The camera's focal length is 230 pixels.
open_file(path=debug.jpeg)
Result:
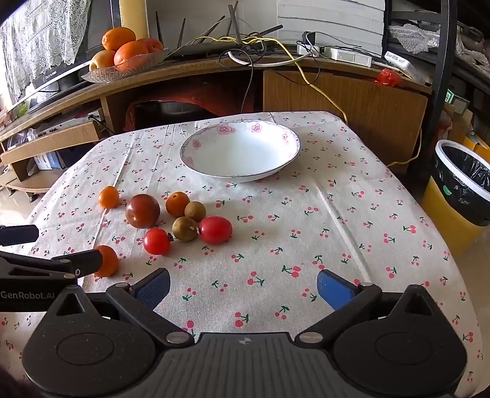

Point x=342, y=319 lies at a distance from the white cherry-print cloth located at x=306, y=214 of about 8 inches.
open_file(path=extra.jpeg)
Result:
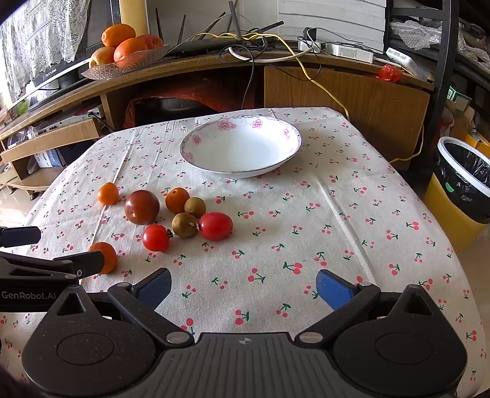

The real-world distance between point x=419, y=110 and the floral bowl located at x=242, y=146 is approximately 19 inches.
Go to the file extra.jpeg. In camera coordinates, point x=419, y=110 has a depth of 16 inches.
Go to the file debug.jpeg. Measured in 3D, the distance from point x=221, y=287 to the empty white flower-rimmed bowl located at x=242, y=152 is 9 inches.
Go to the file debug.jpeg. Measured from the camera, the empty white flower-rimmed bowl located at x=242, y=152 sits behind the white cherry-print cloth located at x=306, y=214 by 4 inches.
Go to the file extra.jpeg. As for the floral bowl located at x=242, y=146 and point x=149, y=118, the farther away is point x=149, y=118.
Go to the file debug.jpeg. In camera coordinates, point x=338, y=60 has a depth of 18 inches.
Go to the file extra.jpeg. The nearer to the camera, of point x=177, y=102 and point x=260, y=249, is point x=260, y=249.
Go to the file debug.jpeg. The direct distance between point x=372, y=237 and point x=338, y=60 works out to 20 inches.
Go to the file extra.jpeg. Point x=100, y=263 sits 6 inches from the camera.
